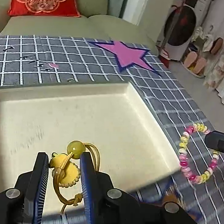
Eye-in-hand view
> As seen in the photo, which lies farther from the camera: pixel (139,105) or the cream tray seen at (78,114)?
pixel (139,105)
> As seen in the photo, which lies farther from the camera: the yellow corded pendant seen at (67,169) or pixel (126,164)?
pixel (126,164)
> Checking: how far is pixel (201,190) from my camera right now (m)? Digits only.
0.312
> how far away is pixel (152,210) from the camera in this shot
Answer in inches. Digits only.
2.8
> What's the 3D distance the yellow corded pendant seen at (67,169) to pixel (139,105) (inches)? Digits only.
11.1
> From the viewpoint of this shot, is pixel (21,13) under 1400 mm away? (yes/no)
Yes.
